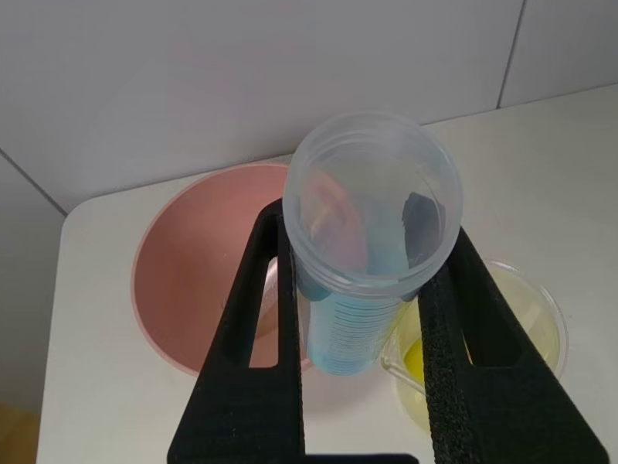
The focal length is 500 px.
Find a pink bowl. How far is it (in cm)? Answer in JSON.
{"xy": [190, 250], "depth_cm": 35.5}
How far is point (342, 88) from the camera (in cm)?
38.6
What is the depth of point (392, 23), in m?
0.34
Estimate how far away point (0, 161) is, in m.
0.39
